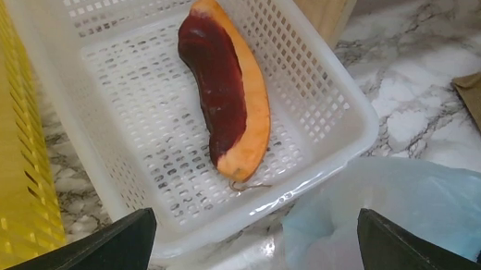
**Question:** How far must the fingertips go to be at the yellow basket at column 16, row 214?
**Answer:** It measures 7.4 in.

